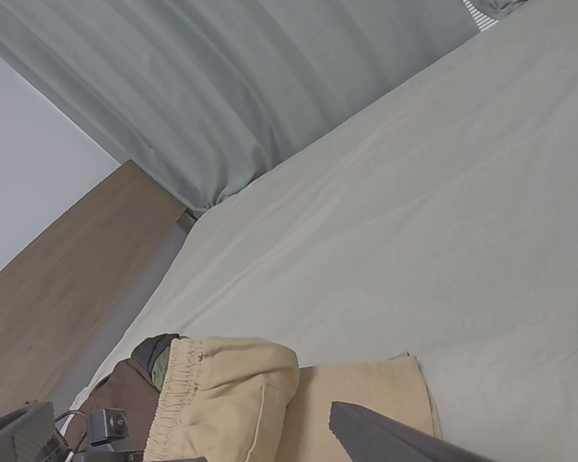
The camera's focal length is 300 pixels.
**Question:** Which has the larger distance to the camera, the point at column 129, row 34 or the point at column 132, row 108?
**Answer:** The point at column 132, row 108.

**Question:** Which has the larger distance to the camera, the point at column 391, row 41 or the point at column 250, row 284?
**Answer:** The point at column 391, row 41.

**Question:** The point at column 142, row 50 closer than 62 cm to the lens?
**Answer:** No.

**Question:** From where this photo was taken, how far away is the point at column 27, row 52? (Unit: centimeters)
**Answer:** About 96.8 cm.

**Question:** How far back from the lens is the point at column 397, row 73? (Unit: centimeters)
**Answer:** About 101.4 cm.

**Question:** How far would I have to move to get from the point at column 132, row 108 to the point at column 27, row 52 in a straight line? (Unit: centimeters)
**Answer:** About 65.7 cm.

